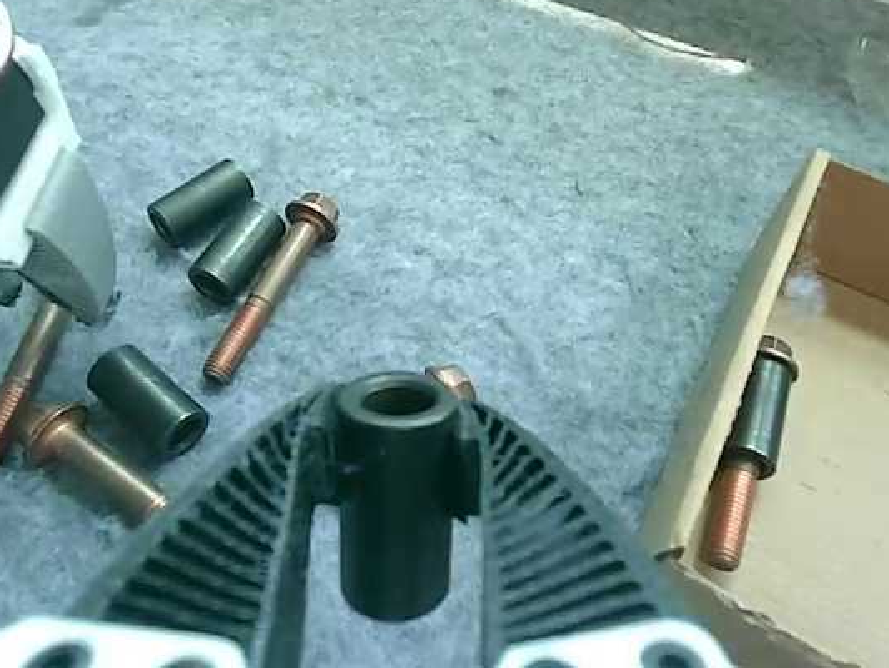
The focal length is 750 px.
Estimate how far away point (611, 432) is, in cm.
23.6
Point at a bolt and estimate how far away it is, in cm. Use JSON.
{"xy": [312, 214], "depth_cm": 26.3}
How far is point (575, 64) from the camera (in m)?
0.351
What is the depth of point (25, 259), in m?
0.170
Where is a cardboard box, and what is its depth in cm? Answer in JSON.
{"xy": [841, 583], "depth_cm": 21.1}
